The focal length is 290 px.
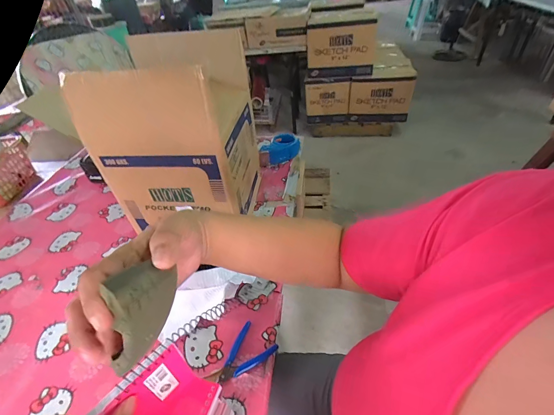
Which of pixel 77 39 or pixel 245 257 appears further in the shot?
pixel 77 39

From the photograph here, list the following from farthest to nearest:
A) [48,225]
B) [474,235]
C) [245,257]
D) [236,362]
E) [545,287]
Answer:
[48,225], [236,362], [245,257], [474,235], [545,287]

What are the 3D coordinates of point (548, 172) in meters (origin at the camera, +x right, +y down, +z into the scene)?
(0.196, -0.026, 0.211)

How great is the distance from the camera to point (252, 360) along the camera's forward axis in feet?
1.76

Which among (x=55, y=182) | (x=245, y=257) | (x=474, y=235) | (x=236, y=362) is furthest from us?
(x=55, y=182)

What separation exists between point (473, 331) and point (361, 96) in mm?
2219

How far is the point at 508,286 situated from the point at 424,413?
4.20 inches

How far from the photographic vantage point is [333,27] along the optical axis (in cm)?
186.5

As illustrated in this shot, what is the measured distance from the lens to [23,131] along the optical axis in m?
1.65

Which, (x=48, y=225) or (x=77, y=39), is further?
(x=77, y=39)

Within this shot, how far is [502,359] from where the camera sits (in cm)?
17.2

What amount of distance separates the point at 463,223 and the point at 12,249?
1.04m

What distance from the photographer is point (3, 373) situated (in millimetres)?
564

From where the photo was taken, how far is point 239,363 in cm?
54.1

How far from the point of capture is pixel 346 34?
1.85 m

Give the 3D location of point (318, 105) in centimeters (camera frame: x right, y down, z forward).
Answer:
(30.7, -76.2, 216.2)

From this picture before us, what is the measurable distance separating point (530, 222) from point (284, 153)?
85.1cm

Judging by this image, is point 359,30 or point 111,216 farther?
point 359,30

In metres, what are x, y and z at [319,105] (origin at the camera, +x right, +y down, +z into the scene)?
(0.317, -0.759, 2.153)

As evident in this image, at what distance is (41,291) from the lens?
68.6 centimetres

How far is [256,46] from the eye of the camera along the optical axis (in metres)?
2.01

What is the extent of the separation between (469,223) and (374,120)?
7.612 ft

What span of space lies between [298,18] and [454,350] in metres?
2.13
